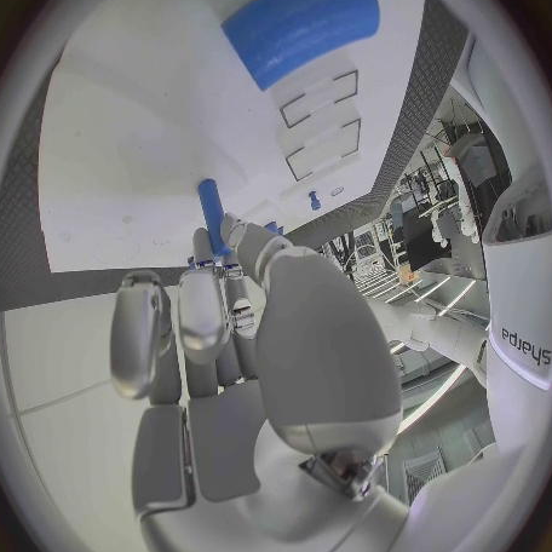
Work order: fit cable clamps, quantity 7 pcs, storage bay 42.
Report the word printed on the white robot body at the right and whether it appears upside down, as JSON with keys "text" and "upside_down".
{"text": "sharpa", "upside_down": true}
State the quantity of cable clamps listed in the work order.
The work order lists 7 pcs of cable clamps.
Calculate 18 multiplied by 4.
It equals 72.
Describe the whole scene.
A grey robotic hand reaches toward a white tabletop, with its fingers around a blue cylindrical object. Other blue objects, including a large curved one, lie on the table near some dark rectangular outlines. A room with bright light strips and various equipment is visible in the background at the right.
Does the gap between the lens and the point at <260, 173> exceed 10 centimetres?
yep
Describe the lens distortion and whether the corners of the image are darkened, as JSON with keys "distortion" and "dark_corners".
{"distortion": "strong fisheye", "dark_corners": true}
